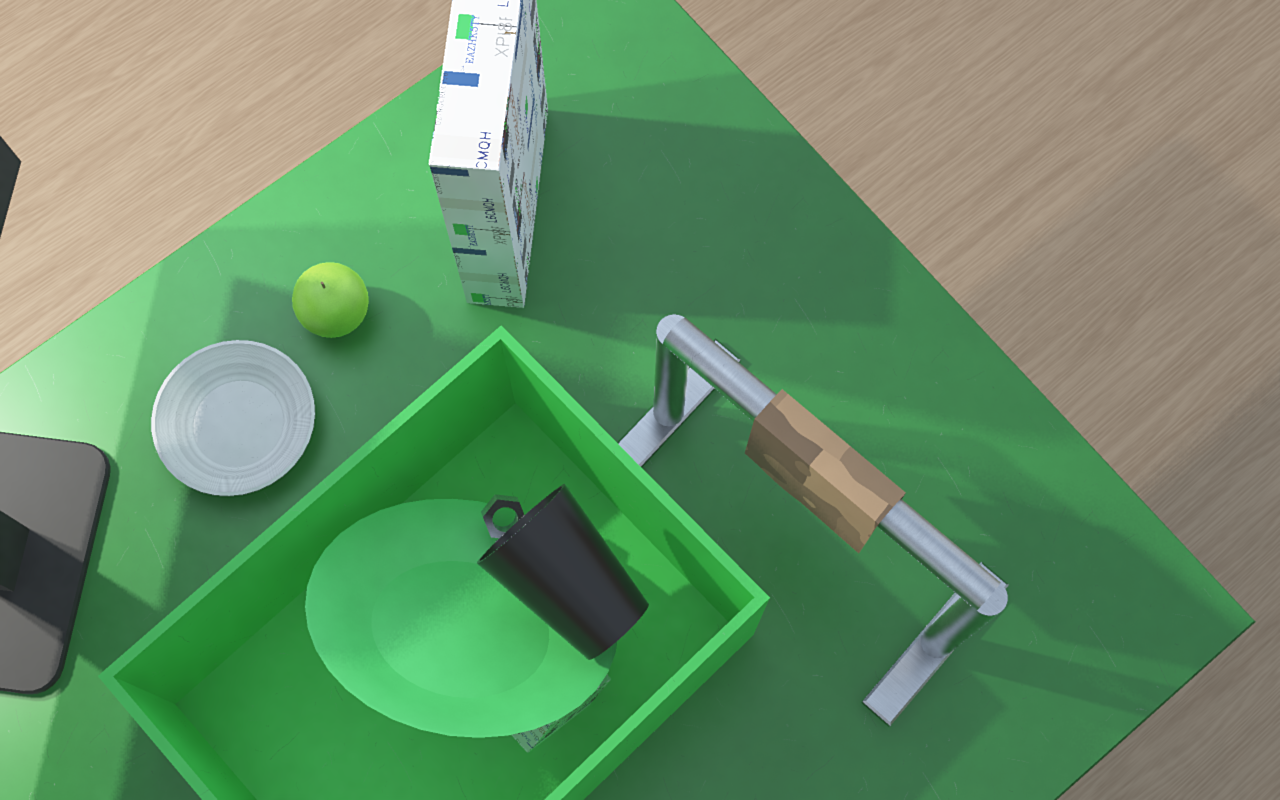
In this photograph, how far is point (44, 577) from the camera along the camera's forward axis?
4.439 ft

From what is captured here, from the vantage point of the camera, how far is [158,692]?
1273mm

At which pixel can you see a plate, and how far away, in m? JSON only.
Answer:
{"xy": [233, 417], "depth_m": 1.404}

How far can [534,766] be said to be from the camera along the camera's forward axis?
131.4cm

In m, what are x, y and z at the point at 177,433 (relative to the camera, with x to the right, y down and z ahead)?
(-0.405, 0.029, 1.391)

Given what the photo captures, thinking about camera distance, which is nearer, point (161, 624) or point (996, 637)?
point (161, 624)

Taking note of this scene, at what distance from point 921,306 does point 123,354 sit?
72.1cm

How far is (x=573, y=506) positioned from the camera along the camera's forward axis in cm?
119.0

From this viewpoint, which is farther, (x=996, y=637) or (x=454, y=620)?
(x=996, y=637)

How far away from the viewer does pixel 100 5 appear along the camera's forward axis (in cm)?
259.4

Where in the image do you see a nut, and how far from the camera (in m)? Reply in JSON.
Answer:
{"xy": [497, 505], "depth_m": 1.285}

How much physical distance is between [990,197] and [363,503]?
1481mm

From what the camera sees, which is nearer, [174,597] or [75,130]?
[174,597]

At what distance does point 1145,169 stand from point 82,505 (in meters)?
1.77

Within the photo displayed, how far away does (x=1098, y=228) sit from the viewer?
8.139 ft

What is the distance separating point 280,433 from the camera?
1.40 metres

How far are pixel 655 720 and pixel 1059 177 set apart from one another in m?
1.54

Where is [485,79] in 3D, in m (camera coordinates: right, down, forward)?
(-0.116, -0.241, 1.194)

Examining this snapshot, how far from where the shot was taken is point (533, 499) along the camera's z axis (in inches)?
54.45
